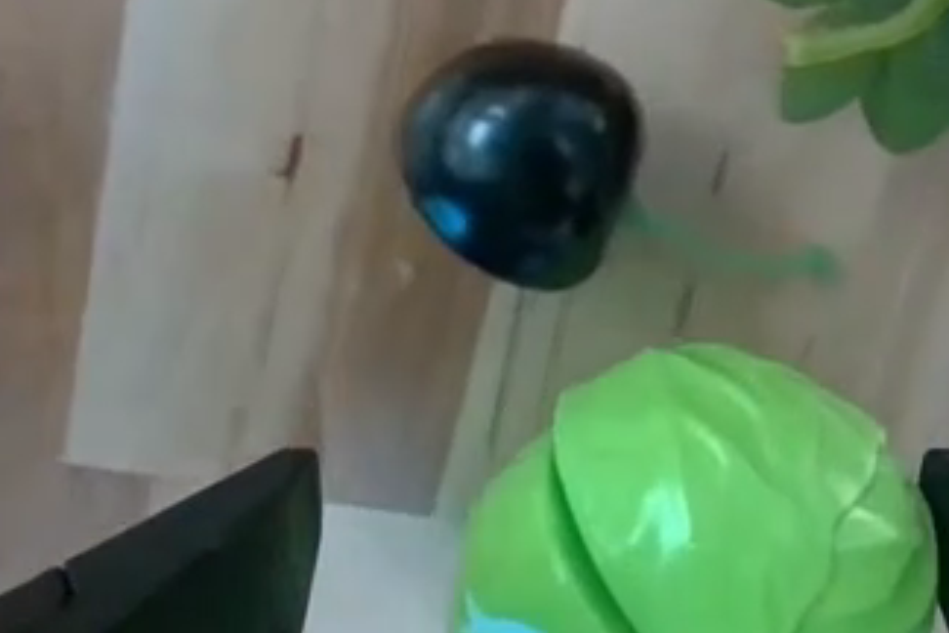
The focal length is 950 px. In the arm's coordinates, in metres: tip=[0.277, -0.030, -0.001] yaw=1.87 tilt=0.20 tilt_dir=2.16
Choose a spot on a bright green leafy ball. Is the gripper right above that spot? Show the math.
Bright green leafy ball: at (701, 564)
Where the gripper would land: (643, 500)
Offset right in the image ≈ -0.001 m
Offset up in the image ≈ 0.006 m (as if seen from straight overhead; perspective puts the point's pixel below the landing spot)
Image right, in the arm's axes = (cos(yaw), sin(yaw)) = (cos(1.87), sin(1.87)) = (-0.295, 0.956)
Image up, in the arm's axes = (-sin(yaw), cos(yaw)) = (-0.956, -0.295)
Move = offset right × image right + offset up × image up = -0.001 × (-0.295, 0.956) + 0.006 × (-0.956, -0.295) = (-0.005, -0.003) m
New position = tip + move = (0.277, -0.030) + (-0.005, -0.003) = (0.272, -0.033) m
Length of the move = √((-0.005)² + (-0.003)²) = 0.006 m
Lined up (within 0.02 m)? 0.006 < 0.02, so yes
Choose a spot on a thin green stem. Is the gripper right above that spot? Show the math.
Thin green stem: at (818, 45)
Where the gripper would land: (643, 500)
Offset right in the image ≈ 0.010 m
Offset up in the image ≈ 0.050 m
Image right, in the arm's axes = (cos(yaw), sin(yaw)) = (cos(1.87), sin(1.87)) = (-0.295, 0.956)
Image up, in the arm's axes = (-sin(yaw), cos(yaw)) = (-0.956, -0.295)
Move = offset right × image right + offset up × image up = 0.010 × (-0.295, 0.956) + 0.050 × (-0.956, -0.295) = (-0.051, -0.005) m
New position = tip + move = (0.277, -0.030) + (-0.051, -0.005) = (0.226, -0.035) m
Length of the move = √((-0.051)² + (-0.005)²) = 0.051 m
Lined up (within 0.02 m)? 0.051 ≥ 0.02, so no
